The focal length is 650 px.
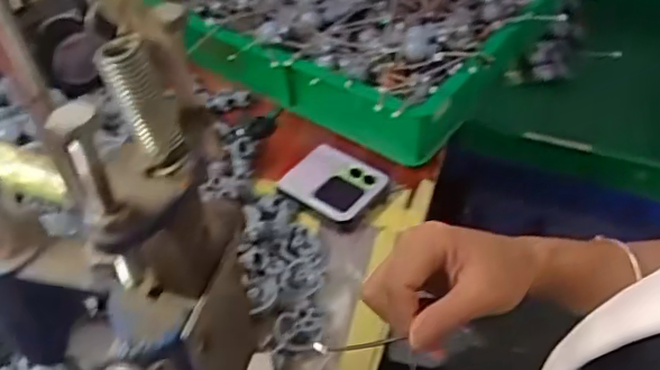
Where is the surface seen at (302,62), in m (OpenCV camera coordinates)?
(-0.029, -0.132, 0.696)

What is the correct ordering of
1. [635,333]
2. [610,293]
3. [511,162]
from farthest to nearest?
1. [511,162]
2. [610,293]
3. [635,333]

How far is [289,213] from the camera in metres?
0.626

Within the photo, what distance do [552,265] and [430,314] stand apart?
4.22 inches

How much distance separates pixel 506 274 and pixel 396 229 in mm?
227

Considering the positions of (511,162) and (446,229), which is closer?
(446,229)

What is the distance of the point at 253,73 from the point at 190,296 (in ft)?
1.694

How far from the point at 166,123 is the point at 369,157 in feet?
1.569

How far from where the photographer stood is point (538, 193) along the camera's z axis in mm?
1117

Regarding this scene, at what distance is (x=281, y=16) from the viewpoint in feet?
2.378

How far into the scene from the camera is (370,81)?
26.56 inches

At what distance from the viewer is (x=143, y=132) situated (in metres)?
0.222

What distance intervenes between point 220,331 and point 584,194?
3.176 ft

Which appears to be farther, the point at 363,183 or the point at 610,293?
the point at 363,183

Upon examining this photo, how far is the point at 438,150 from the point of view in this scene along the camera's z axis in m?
0.706

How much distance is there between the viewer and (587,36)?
144.1 cm

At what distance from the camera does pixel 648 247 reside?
1.636 feet

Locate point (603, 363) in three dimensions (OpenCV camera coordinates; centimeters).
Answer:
(15.6, 10.2, 37.2)

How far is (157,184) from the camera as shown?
239mm

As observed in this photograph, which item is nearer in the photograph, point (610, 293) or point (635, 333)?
point (635, 333)

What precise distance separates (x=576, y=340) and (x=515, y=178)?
2.366ft

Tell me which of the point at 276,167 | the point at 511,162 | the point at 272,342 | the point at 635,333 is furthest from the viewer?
the point at 511,162

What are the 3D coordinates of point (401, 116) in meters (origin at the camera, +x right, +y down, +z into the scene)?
(0.068, -0.066, 0.624)
